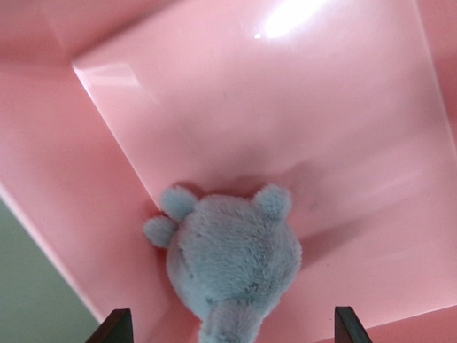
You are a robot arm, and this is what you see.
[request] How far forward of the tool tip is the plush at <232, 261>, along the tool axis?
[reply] 1.7 inches.
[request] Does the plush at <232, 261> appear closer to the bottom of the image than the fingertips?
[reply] No.
